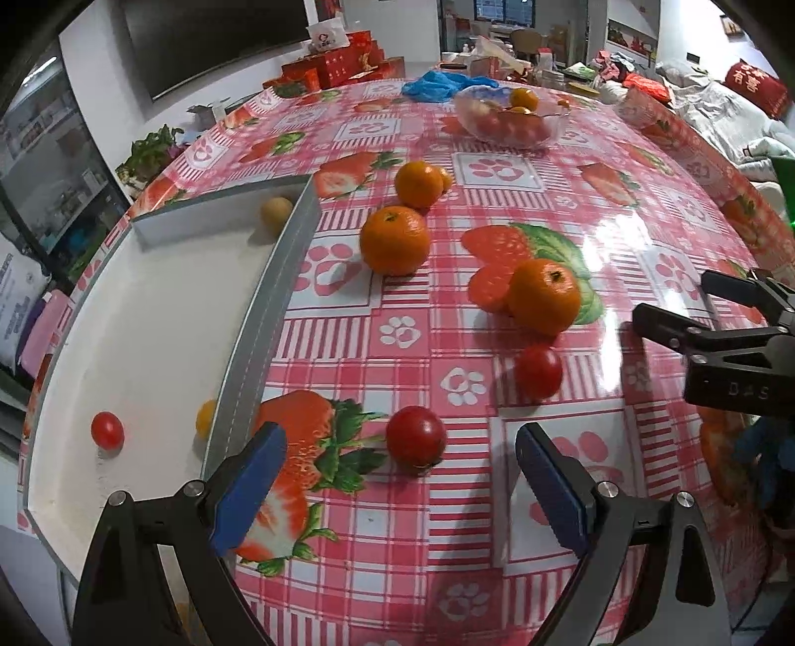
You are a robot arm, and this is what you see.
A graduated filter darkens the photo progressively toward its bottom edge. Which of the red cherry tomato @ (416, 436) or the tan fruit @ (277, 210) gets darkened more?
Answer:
The red cherry tomato.
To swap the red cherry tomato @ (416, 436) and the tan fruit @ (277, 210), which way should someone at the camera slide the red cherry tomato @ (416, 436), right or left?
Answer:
Left.
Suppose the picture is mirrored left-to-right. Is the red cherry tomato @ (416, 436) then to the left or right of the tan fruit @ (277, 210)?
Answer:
Left.
